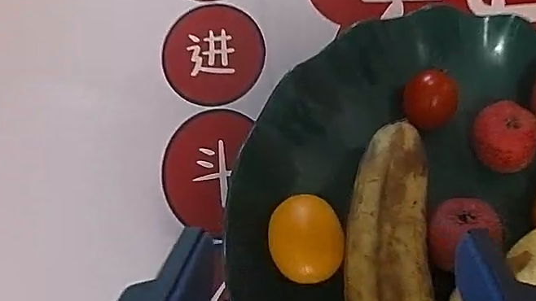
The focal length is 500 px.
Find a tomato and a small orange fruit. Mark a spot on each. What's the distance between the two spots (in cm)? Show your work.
Tomato: pixel (431, 97), depth ≈ 23.5 cm
Small orange fruit: pixel (306, 239), depth ≈ 18.9 cm
Difference across the image ≈ 8.0 cm
Depth difference = 23.5 - 18.9 = 4.6 cm
Total distance = √(difference across the image² + depth difference²) = √(8.0² + 4.6²) = 9.2 cm
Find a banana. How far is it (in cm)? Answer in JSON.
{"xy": [394, 286], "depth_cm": 18.0}
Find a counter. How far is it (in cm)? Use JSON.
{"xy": [7, 148], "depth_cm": 22.3}
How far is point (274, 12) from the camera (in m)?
0.280
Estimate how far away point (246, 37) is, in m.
0.269
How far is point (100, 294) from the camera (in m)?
0.199
